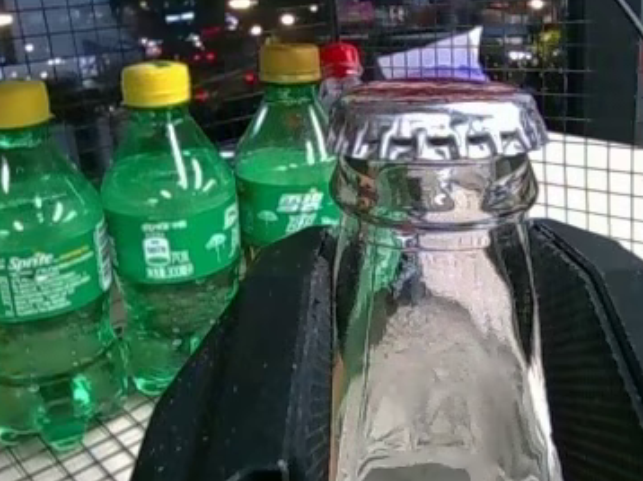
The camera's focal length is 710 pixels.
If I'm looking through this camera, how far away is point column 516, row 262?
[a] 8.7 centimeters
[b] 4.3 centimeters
a
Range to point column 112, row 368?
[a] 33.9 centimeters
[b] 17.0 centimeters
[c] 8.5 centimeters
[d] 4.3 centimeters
a
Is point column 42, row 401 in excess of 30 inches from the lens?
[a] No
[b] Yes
a
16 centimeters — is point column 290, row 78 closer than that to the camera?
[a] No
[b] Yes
a
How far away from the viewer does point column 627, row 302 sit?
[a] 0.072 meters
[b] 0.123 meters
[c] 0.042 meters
a
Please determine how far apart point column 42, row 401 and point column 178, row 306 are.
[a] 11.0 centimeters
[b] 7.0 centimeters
b
